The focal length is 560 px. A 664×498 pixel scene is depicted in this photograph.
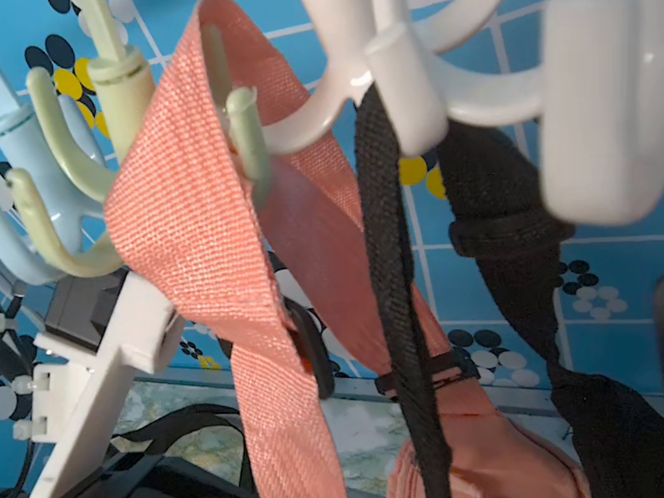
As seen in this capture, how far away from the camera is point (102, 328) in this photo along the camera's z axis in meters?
0.18

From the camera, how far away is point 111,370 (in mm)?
184

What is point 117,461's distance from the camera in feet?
0.75

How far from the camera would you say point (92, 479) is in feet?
0.63

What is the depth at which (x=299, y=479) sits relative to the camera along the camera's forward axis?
0.19 m

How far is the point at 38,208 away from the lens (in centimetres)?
15.3

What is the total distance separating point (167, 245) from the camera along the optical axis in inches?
5.65

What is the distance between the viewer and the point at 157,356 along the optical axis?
0.19 metres
